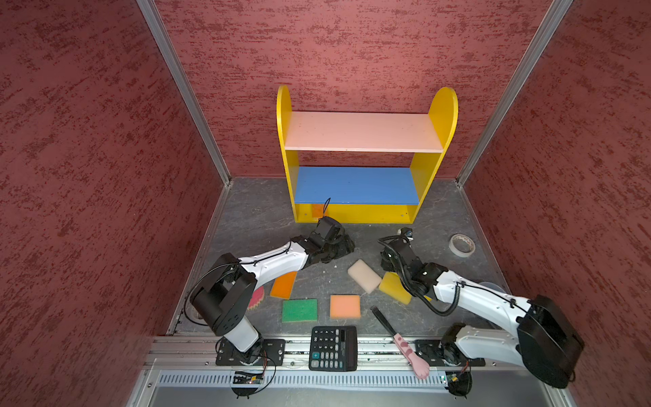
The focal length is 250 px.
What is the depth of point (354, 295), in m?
0.863
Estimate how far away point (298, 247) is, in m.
0.625
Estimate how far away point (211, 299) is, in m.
0.462
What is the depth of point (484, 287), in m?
0.519
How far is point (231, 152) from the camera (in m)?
1.161
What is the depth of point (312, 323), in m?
0.810
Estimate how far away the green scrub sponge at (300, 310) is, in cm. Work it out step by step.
Actual size ≈ 12.3 cm
Endpoints: (281, 310), (318, 310)
Size in the image = 318 − 281 = 37 px
Distance from the camera = focal length × actual size ÷ size in the image = 250 × 12.3 ÷ 37 = 83.1 cm
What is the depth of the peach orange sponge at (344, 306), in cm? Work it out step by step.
Actual size ≈ 10.7 cm
Endpoints: (329, 306), (360, 306)
Size in the image = 360 − 329 = 31 px
Distance from the camera = focal length × actual size ÷ size in the image = 250 × 10.7 ÷ 31 = 86.3 cm
